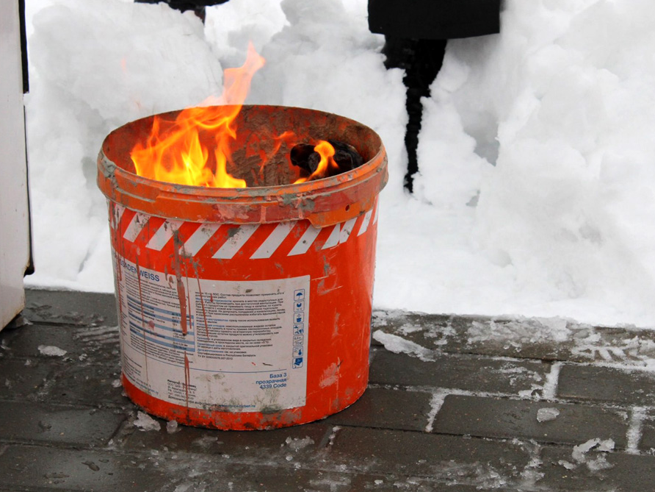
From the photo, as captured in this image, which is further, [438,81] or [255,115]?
[438,81]

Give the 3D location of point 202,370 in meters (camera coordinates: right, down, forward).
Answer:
(-0.30, 0.29, 2.19)

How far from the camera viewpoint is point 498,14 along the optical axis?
10.9ft

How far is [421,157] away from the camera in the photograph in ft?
11.2

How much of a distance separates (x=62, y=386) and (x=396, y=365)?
90 centimetres

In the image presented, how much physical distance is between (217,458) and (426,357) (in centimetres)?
71

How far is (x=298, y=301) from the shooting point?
2.14m

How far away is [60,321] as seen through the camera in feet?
9.07

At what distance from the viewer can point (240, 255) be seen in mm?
2052

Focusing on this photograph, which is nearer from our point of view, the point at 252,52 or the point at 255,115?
the point at 255,115

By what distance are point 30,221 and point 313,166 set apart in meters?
0.87

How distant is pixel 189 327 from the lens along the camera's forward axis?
2.14m

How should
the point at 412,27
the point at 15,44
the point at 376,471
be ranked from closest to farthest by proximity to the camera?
the point at 376,471 → the point at 15,44 → the point at 412,27

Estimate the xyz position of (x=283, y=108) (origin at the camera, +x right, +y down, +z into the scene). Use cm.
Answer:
(-12, -37, 252)

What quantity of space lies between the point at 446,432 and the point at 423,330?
1.67ft

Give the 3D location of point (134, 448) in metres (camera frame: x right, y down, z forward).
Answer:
(-0.45, 0.48, 2.19)

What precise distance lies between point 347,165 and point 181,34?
139 cm

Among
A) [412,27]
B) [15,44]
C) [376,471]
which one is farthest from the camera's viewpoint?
[412,27]

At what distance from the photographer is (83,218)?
10.5 feet

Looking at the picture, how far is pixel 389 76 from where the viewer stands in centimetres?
351

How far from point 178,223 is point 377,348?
84 cm

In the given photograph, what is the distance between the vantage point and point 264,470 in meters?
2.10

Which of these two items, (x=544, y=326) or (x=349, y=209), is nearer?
(x=349, y=209)
